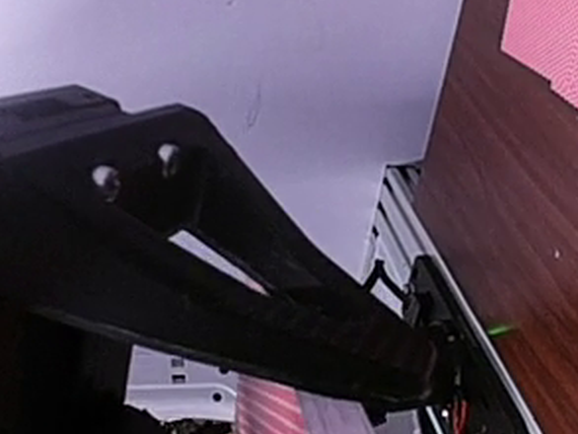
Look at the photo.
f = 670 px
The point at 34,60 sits 20.8 in from the camera.
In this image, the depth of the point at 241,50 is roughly 21.8 in.
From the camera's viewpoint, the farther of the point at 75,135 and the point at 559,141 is the point at 559,141.
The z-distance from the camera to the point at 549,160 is 15.0 in.
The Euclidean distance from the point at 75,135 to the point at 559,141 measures 12.8 in.
